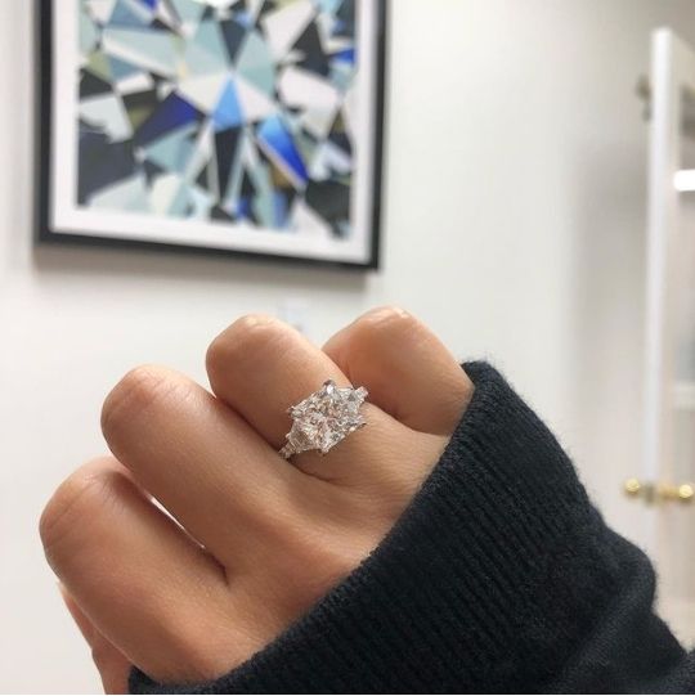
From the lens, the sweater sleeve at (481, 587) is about 25cm away.
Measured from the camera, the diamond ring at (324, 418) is 26cm away.
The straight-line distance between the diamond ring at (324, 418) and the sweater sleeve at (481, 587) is 4cm.
